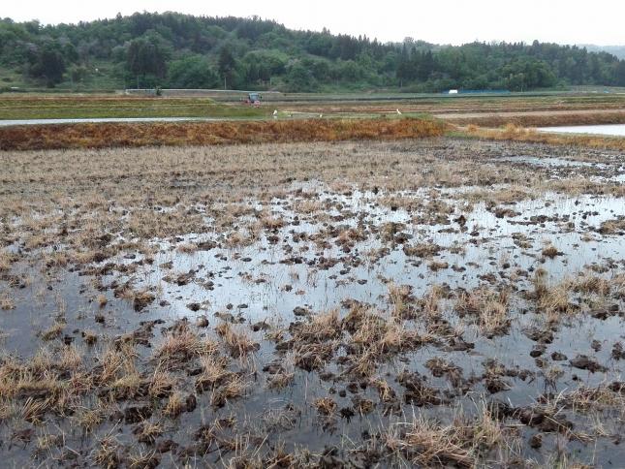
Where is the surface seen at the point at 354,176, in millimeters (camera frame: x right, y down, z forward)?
(1695, -2346, 20283)

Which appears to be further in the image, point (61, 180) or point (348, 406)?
point (61, 180)

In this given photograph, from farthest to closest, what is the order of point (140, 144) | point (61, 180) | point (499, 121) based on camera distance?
point (499, 121), point (140, 144), point (61, 180)

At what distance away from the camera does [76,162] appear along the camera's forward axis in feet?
79.4

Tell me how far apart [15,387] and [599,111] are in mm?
61599

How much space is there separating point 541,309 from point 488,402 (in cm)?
280

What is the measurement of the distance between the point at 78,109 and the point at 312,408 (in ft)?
151

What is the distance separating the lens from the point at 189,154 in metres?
27.2

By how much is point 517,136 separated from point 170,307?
32.1 m

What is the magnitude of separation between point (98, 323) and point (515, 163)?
68.9 feet

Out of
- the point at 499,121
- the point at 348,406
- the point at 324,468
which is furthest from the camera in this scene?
the point at 499,121

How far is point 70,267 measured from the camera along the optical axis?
9.69 metres

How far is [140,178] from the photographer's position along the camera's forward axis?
1996 cm

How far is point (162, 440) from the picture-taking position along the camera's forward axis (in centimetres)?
487

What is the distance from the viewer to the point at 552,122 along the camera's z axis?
47521mm

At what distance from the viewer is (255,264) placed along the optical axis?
32.5 ft

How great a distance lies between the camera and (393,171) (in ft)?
69.7

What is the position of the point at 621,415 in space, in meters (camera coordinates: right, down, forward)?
(3.17, 1.85, 5.11)

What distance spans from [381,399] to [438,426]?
2.50ft

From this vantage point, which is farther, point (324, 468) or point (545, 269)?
point (545, 269)

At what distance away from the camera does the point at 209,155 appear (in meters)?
26.9

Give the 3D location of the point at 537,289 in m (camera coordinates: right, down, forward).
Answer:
(3.71, 0.90, 8.22)

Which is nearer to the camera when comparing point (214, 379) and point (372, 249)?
point (214, 379)
